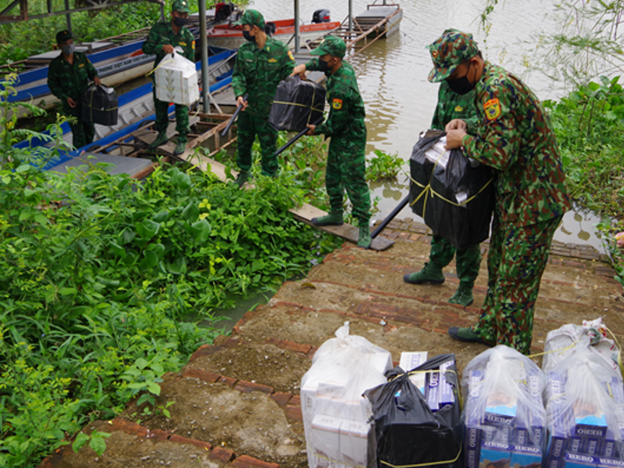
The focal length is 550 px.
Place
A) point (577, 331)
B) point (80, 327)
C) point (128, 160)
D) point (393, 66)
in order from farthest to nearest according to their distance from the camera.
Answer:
point (393, 66)
point (128, 160)
point (80, 327)
point (577, 331)

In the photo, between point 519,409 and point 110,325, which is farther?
point 110,325

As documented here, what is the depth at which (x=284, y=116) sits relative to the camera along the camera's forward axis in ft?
16.6

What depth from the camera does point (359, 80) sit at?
13.1m

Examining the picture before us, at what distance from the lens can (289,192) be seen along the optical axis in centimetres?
558

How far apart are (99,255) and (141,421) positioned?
6.79 feet

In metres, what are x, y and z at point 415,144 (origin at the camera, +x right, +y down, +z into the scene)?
(0.57, -0.49, 3.01)

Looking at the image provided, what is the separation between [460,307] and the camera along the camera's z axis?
12.2ft

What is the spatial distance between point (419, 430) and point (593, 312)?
246 cm

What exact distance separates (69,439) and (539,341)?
257cm

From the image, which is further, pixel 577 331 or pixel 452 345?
pixel 452 345

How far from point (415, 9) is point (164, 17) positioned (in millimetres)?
13861

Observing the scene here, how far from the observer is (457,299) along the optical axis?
147 inches

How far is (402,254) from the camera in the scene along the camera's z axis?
4.98m

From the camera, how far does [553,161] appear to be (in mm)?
2690

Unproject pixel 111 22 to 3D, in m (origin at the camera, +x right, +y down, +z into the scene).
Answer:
(-5.22, -5.52, 14.30)

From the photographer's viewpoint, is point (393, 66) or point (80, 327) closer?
point (80, 327)

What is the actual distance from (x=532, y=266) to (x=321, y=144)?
18.5ft

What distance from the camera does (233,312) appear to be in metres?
4.40

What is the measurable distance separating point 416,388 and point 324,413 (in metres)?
0.34

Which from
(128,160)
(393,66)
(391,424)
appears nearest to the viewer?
(391,424)

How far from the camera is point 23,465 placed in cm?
233

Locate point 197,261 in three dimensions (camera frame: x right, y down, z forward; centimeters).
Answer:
(-99, 23, 474)
